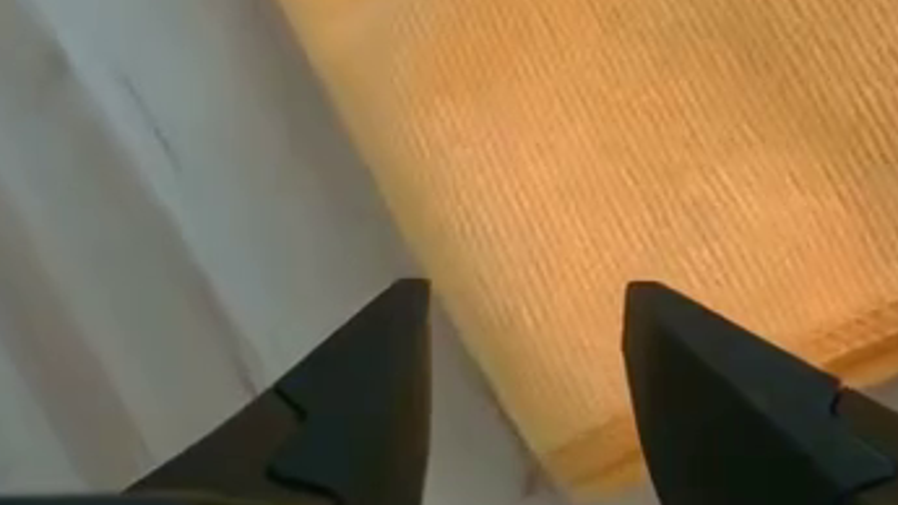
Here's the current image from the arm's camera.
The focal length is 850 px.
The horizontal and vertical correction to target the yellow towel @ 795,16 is 5.1 cm to the right and 2.7 cm up.
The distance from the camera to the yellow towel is 16.0 cm.
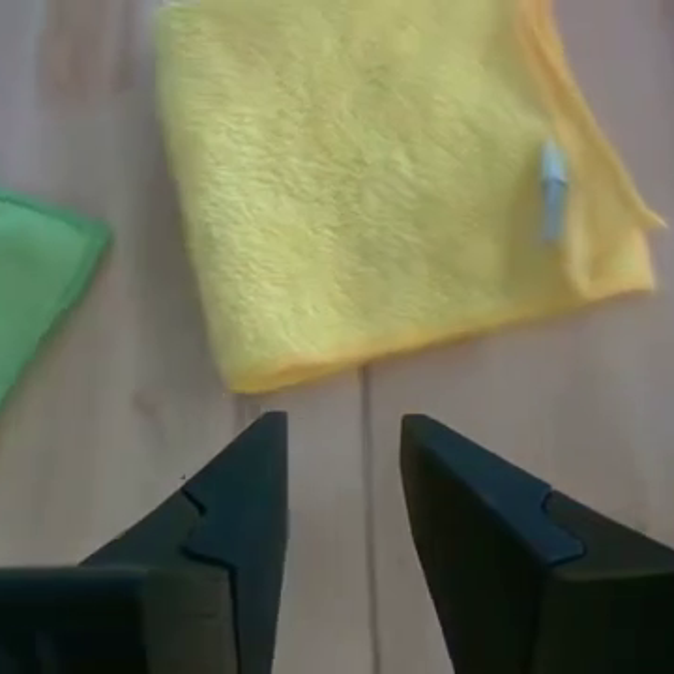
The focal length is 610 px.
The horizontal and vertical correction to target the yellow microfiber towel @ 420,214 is 3.1 cm to the right and 2.0 cm up.
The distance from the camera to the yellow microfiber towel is 21.5 cm.
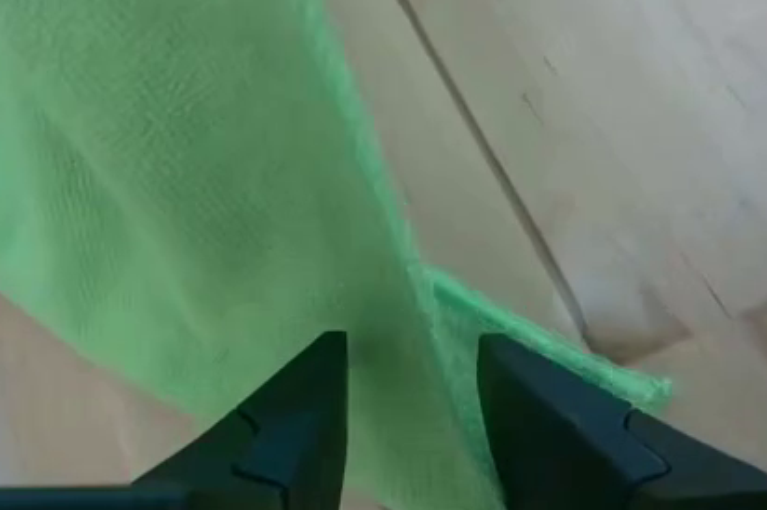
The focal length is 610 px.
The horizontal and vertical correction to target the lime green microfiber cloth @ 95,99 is 7.4 cm to the left and 4.0 cm up.
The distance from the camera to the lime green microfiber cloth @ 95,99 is 14.0 cm.
